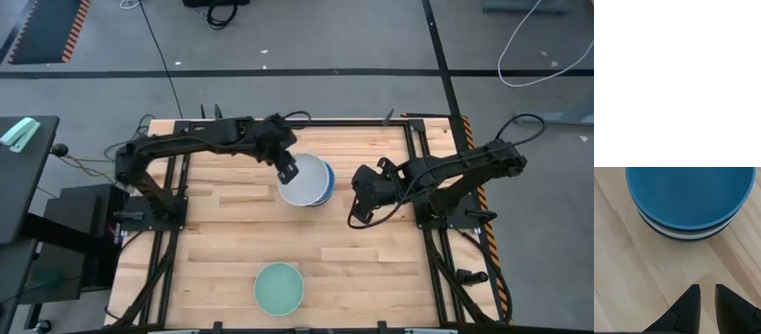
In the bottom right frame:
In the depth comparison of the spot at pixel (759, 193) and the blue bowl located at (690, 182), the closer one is the blue bowl located at (690, 182).
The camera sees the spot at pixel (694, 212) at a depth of 25.8 cm.
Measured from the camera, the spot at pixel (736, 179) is 24.5 cm away.
